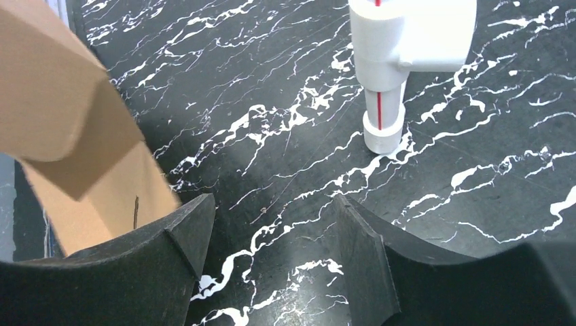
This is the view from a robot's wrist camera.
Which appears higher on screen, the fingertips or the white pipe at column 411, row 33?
The white pipe at column 411, row 33.
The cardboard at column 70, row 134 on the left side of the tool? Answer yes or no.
Yes.
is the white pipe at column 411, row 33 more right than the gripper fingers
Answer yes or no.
Yes.
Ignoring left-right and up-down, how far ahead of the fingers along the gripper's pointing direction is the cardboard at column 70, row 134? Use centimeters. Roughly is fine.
~3 centimeters.
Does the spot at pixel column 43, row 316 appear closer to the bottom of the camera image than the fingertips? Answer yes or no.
Yes.
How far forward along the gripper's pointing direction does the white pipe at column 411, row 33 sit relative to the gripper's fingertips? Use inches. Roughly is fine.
~2 inches.
